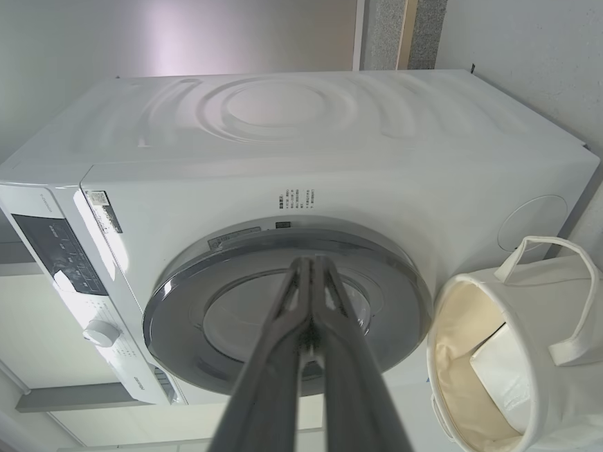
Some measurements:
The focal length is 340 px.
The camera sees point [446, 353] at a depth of 24.4 inches.
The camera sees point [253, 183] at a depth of 16.1 inches.
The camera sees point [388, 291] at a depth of 19.2 inches.
